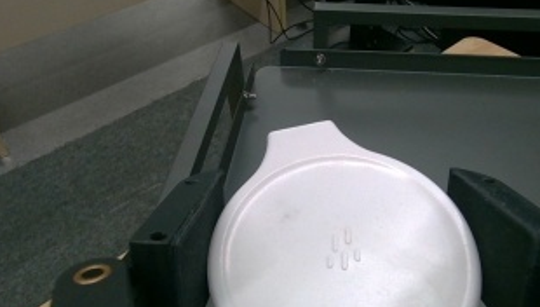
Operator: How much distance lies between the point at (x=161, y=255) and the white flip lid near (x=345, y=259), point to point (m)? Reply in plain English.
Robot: Straight-line distance, the point at (x=161, y=255) to the white flip lid near (x=345, y=259): 0.039 meters.
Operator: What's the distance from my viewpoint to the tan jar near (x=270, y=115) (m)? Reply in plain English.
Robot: I can't answer that: there isn't a tan jar in the photo.
